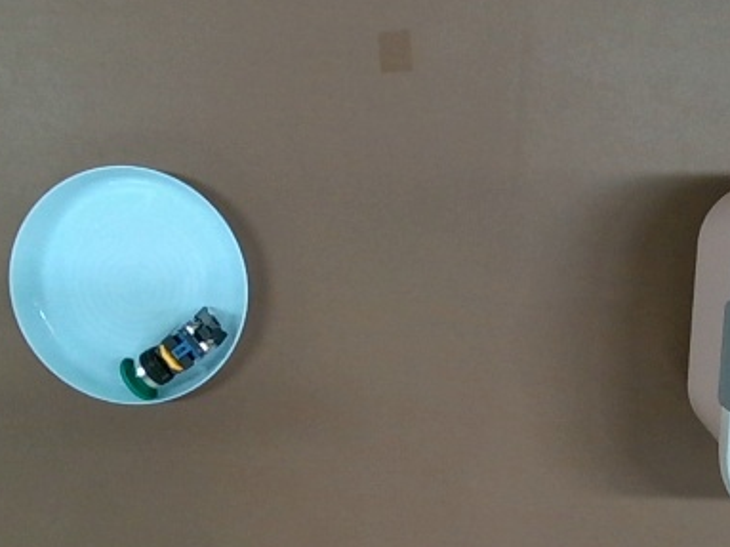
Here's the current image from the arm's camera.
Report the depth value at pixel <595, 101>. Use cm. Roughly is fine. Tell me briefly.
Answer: The camera sees pixel <595, 101> at a depth of 55 cm.
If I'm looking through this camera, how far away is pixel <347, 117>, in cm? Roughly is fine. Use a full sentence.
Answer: In this image, the depth of pixel <347, 117> is roughly 56 cm.
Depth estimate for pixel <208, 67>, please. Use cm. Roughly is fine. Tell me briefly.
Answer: The depth at pixel <208, 67> is 56 cm.
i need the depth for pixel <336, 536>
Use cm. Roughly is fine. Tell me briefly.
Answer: Pixel <336, 536> is at a depth of 60 cm.
